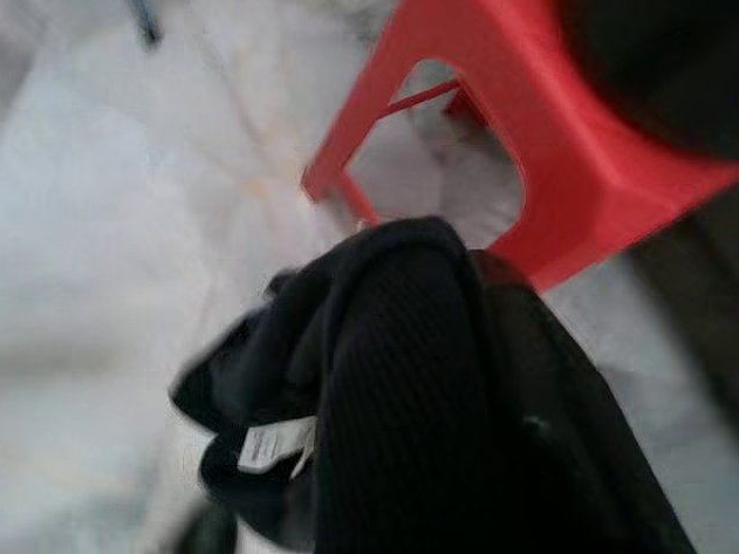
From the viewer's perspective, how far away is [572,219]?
1.212 ft

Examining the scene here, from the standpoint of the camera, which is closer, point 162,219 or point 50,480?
point 50,480

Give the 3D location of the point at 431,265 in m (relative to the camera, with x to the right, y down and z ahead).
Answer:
(0.009, -0.002, 0.069)

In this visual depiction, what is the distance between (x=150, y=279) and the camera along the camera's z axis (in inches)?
26.55

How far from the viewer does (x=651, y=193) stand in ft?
1.093

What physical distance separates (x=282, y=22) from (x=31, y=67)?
0.417 metres

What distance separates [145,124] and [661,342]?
973 mm

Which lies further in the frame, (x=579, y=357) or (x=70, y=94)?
(x=70, y=94)

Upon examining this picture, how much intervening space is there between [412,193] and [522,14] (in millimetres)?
472

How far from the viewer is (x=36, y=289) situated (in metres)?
0.640

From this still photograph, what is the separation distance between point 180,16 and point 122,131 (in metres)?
0.254

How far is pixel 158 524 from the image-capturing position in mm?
592

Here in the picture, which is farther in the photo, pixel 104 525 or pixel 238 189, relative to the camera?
pixel 238 189

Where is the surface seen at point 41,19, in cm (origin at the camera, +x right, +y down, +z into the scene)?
(-53.0, -41.7, 75.9)

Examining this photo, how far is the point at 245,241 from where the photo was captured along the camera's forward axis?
2.361ft

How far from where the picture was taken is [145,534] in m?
0.587

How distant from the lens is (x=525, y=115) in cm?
36.3
